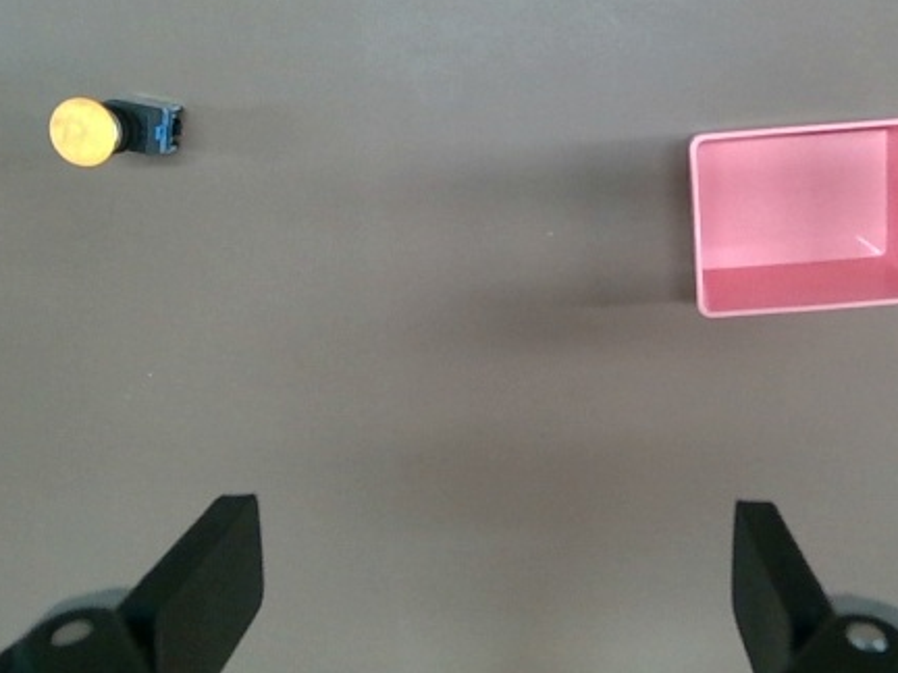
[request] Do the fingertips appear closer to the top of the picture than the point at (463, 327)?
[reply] No.
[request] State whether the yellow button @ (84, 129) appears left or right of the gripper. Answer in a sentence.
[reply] Relative to the gripper, the yellow button @ (84, 129) is on the left.
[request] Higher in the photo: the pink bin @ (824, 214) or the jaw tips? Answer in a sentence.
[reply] In the photo, the pink bin @ (824, 214) appears higher than the jaw tips.
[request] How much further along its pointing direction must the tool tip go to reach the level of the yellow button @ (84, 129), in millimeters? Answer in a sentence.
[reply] The along-axis distance from the fingertips to the yellow button @ (84, 129) works out to 304mm.
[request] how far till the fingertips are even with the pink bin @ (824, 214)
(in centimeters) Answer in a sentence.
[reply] The approach depth from the fingertips to the pink bin @ (824, 214) is about 36.9cm.
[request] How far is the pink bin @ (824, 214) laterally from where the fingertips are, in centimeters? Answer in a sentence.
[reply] With respect to the gripper tips, the lateral displacement of the pink bin @ (824, 214) is 18.9cm to the right.
